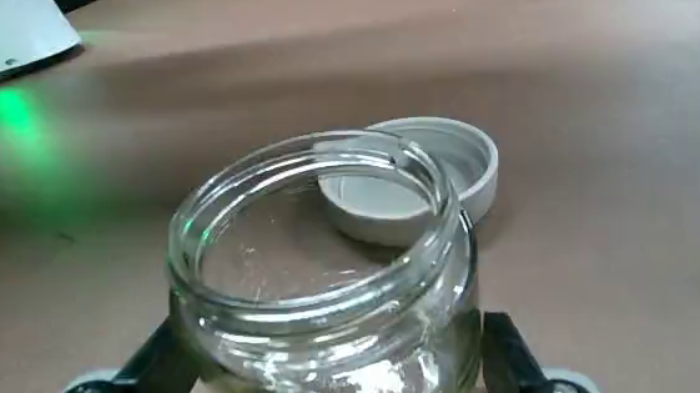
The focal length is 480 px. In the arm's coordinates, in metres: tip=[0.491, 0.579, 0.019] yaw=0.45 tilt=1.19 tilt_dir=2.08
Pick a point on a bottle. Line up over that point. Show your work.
Bottle: pixel (326, 307)
Spot straight below the gripper: (353, 355)
Gap right in the image ≈ 0.004 m
Gap up in the image ≈ -0.030 m (as if seen from straight overhead; perspective puts the point's pixel above the landing spot)
Image right, in the arm's axes = (cos(yaw), sin(yaw)) = (cos(0.45), sin(0.45)) = (0.900, 0.435)
Image up, in the arm's axes = (-sin(yaw), cos(yaw)) = (-0.435, 0.900)
Move = gap right × image right + gap up × image up = 0.004 × (0.900, 0.435) + (-0.030) × (-0.435, 0.900) = (0.017, -0.025) m
Goal = tip + move = (0.491, 0.579) + (0.017, -0.025) = (0.508, 0.554) m
Length of the move = √(0.017² + (-0.025)²) = 0.030 m
Lined up already (within 0.02 m)? 0.030 ≥ 0.02, so no
